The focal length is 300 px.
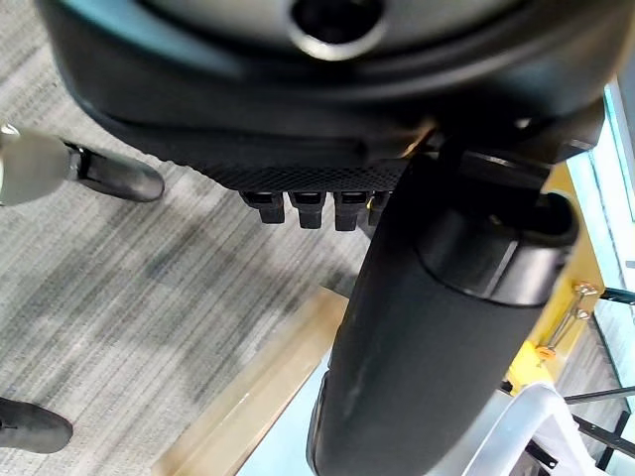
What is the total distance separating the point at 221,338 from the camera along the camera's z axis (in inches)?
23.25

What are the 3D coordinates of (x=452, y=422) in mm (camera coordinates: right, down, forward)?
(35, 51, 89)

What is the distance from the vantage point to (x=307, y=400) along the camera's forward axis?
0.482 metres

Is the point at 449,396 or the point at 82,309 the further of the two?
the point at 82,309

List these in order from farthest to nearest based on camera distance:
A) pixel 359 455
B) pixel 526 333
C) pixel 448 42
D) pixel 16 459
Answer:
pixel 16 459 > pixel 359 455 > pixel 526 333 > pixel 448 42

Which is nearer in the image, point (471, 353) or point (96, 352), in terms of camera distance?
point (471, 353)

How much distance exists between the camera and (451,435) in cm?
9.2

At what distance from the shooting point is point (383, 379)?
8.5 cm

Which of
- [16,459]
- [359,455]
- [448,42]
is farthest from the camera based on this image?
[16,459]

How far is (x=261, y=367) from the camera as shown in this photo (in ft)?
1.943

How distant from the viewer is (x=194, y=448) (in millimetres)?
537

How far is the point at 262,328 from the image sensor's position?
24.66 inches

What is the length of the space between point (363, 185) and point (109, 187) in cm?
53.2

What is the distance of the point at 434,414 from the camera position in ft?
0.284

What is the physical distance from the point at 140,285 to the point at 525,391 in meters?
0.574

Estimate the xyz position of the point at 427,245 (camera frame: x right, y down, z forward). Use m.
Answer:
(0.021, -0.001, 0.066)

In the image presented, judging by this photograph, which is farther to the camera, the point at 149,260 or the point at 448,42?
the point at 149,260

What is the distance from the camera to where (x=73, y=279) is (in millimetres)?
484

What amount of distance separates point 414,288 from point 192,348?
599 millimetres

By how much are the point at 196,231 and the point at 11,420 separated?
0.387 m

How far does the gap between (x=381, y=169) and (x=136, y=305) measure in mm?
572

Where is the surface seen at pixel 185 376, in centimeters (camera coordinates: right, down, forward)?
(-27.5, 23.9, 56.7)

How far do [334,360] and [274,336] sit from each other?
0.567 meters
